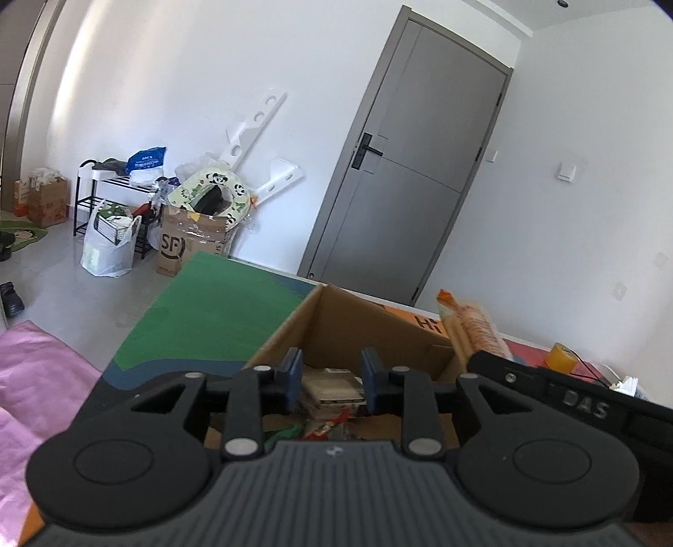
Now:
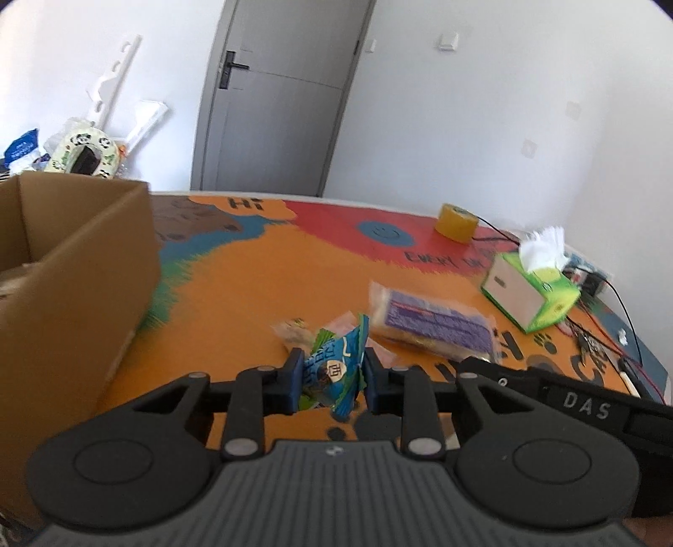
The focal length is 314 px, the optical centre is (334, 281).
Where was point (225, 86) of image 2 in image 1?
[357, 167]
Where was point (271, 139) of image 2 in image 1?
[389, 227]
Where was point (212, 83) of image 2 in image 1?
[346, 161]
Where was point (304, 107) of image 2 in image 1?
[423, 204]
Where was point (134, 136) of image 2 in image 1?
[264, 190]
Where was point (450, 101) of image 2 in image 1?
[560, 232]
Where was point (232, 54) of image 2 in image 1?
[369, 136]
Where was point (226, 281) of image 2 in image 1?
hidden
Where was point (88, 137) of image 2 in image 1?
[225, 179]
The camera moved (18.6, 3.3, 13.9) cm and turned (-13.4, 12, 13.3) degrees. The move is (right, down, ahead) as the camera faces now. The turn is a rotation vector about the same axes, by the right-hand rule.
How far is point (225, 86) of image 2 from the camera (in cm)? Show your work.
Same point in image 1: (357, 167)
Lens distortion: too large to triangulate
Depth ≈ 143.3 cm
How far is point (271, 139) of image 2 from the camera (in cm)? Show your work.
Same point in image 1: (389, 227)
Lens distortion: too large to triangulate
Depth ≈ 173.7 cm
